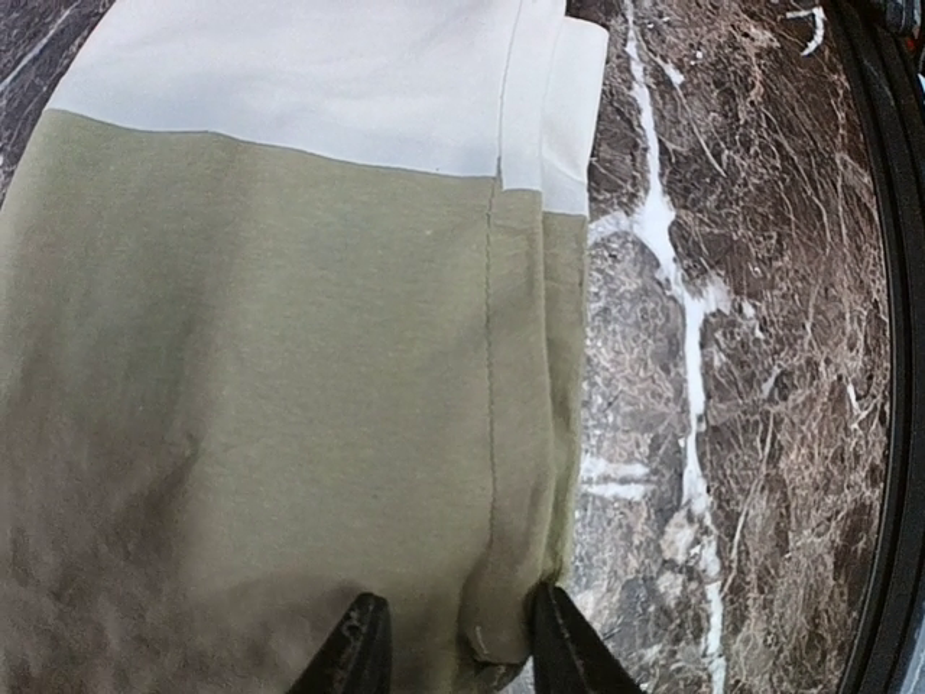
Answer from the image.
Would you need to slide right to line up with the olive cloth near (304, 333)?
nope

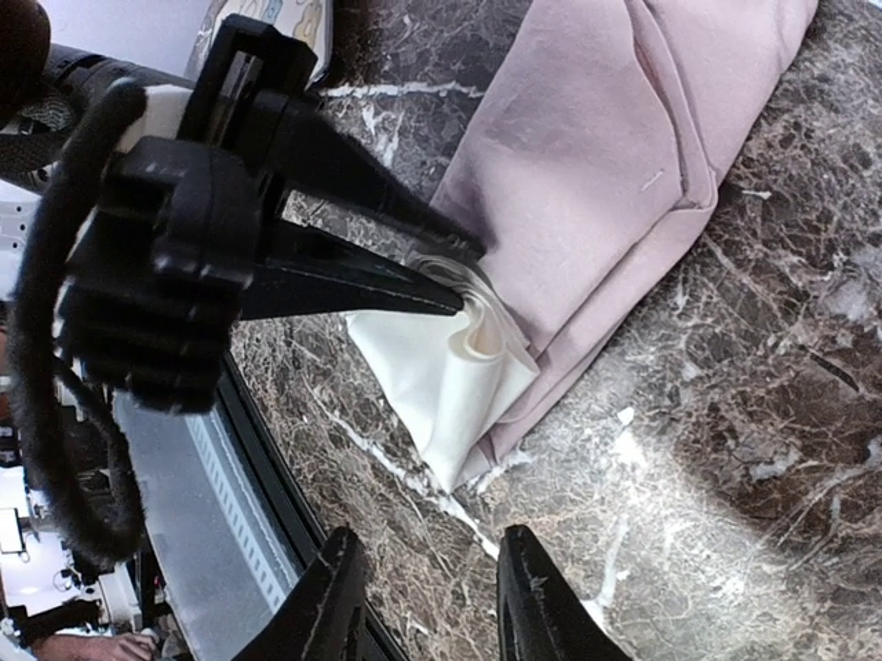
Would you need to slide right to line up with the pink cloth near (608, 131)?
yep

